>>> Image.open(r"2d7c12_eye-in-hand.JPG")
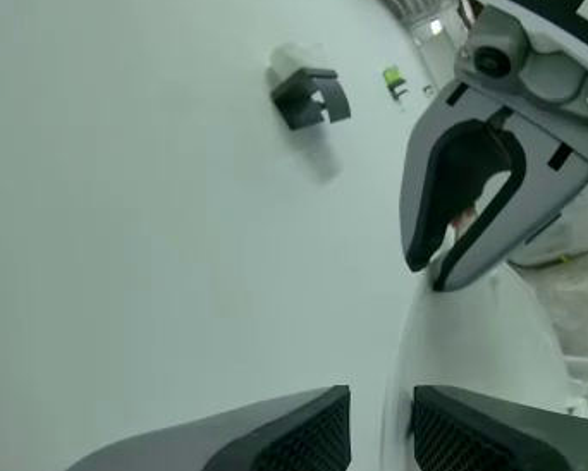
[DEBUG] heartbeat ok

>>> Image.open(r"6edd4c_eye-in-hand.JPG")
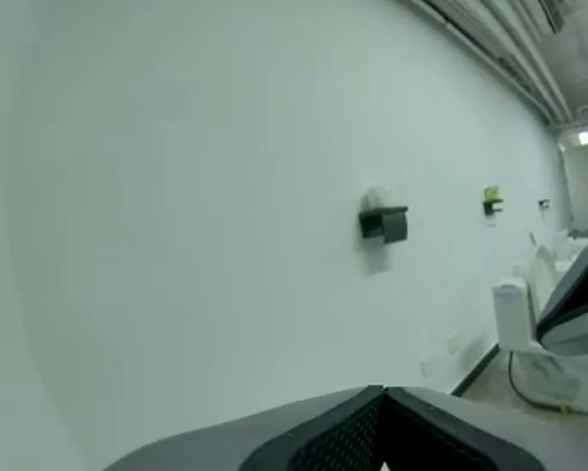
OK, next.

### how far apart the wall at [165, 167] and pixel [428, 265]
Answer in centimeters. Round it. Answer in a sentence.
A string stretched from the wall at [165, 167] to pixel [428, 265] would measure 110cm.

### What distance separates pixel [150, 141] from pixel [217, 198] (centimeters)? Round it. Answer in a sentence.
Pixel [150, 141] and pixel [217, 198] are 23cm apart.

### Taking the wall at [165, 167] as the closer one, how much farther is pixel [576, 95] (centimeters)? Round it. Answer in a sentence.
Relative to the camera, pixel [576, 95] is deeper than the wall at [165, 167] by 186cm.

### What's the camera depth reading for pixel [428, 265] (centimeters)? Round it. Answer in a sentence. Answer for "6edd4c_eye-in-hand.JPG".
The camera is separated from pixel [428, 265] by 111cm.

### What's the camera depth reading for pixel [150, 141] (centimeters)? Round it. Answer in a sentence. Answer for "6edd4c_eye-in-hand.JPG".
The estimated depth of pixel [150, 141] from the camera is 68cm.

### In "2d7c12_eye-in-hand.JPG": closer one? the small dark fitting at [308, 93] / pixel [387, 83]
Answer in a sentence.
Looking at the small dark fitting at [308, 93] and pixel [387, 83], the camera sits closer to the small dark fitting at [308, 93].

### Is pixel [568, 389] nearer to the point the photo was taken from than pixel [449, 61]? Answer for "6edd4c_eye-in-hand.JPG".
yes

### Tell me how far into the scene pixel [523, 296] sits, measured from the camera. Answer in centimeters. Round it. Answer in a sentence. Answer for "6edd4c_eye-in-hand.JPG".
The camera sees pixel [523, 296] at a depth of 82cm.

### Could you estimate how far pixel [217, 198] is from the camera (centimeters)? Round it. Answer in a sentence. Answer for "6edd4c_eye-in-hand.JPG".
The distance from the camera to pixel [217, 198] is 75cm.

